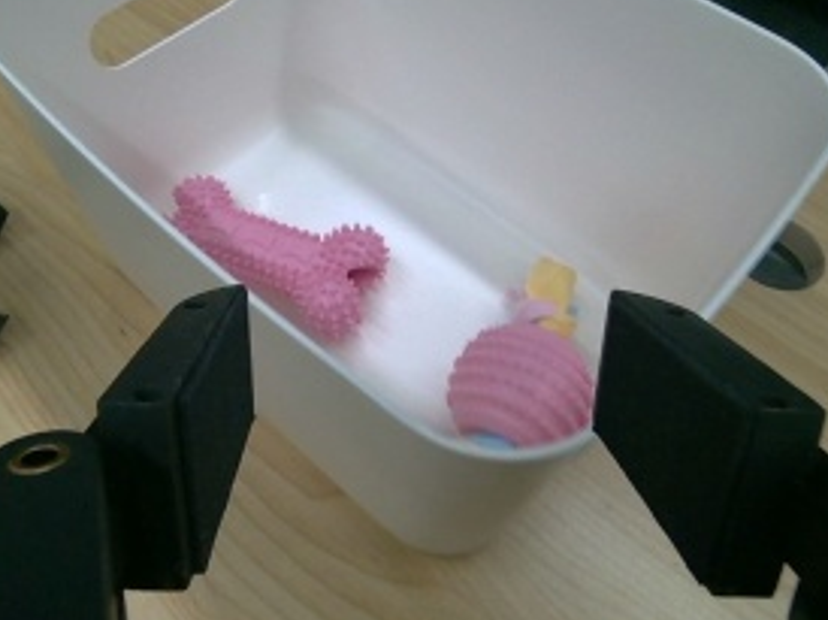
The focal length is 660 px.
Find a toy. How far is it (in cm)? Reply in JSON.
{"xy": [521, 382], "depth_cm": 26.0}
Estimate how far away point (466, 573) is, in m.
0.266
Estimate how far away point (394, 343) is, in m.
0.315
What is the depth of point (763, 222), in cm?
22.5
